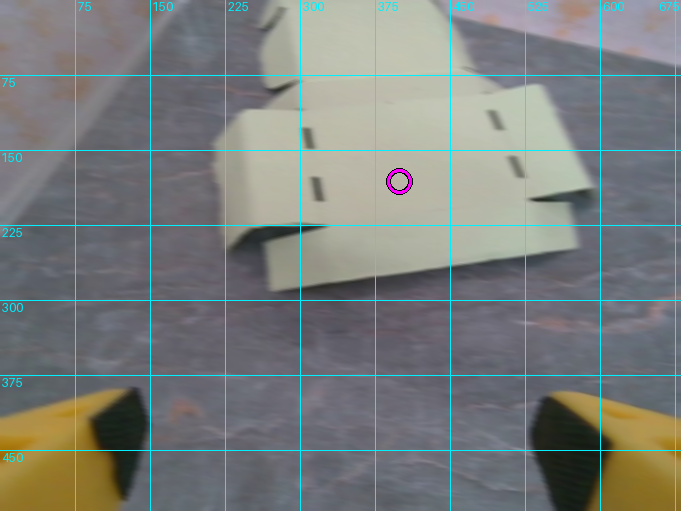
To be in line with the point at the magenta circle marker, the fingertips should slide 4.0 centimetres right.
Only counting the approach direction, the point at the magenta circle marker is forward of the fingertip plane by 21.6 centimetres.
